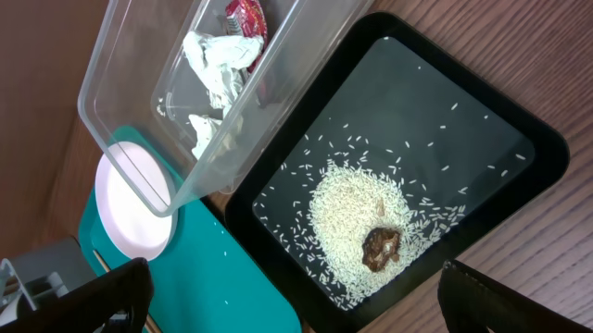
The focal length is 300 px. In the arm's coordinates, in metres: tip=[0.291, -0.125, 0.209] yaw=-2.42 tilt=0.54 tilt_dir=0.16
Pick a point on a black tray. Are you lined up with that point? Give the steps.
Black tray: at (540, 143)
Going straight down, the gripper lands at: (398, 172)
Error right in the image ≈ 0.105 m
Error up in the image ≈ 0.032 m
Image right, in the arm's axes = (cos(yaw), sin(yaw)) = (cos(-2.42), sin(-2.42)) = (-0.751, -0.661)
Image up, in the arm's axes = (-sin(yaw), cos(yaw)) = (0.661, -0.751)
Move = error right · image right + error up · image up = 0.105 · (-0.751, -0.661) + 0.032 · (0.661, -0.751) = (-0.058, -0.093) m
New position = tip + move = (0.291, -0.125) + (-0.058, -0.093) = (0.233, -0.218) m
Distance to move = √((-0.058)² + (-0.093)²) = 0.110 m
Lined up (within 0.02 m)? 0.110 ≥ 0.02, so no
